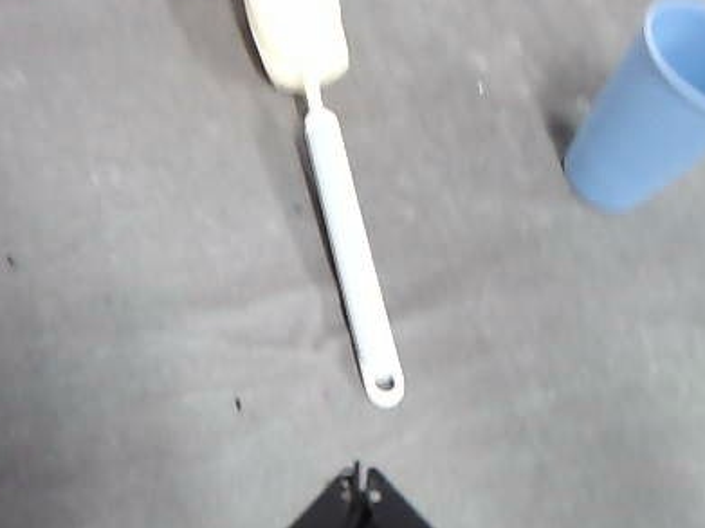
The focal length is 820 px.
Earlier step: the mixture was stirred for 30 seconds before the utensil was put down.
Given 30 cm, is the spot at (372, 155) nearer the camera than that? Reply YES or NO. NO
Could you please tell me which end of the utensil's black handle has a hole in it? The utensil's handle is actually white, and the hole is at the end nearest the gripper.
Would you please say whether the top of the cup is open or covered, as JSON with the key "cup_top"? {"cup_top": "open"}
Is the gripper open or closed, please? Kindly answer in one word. Closed
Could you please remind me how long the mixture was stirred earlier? The mixture was stirred for 30 seconds.
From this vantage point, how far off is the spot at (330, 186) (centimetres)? 43.5
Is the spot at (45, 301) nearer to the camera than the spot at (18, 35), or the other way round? spot at (45, 301)
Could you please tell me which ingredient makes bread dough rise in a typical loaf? Yeast
